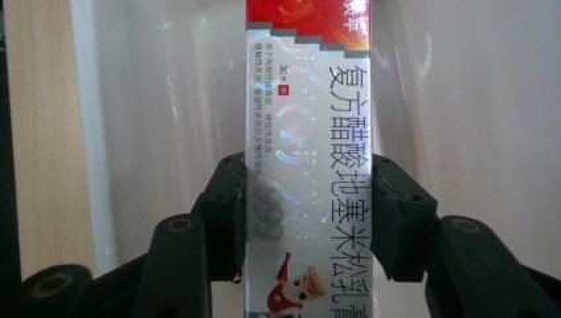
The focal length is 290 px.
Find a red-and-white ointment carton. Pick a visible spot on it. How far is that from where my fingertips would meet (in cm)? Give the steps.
Where the fingertips would meet: pixel (302, 175), depth ≈ 11.2 cm
Red-and-white ointment carton: pixel (307, 133), depth ≈ 9.0 cm
Forward = object depth - fingertip depth = 9.0 - 11.2 = -2.2 cm
Right of the fingertips ≈ 0.0 cm
Down from the fingertips ≈ -1.4 cm
Straight-line distance = √(forward² + right² + down²) = √((-2.2)² + 0.0² + (-1.4)²) = 2.6 cm
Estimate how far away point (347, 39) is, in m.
0.089
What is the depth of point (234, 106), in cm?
21.9
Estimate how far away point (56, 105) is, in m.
0.217
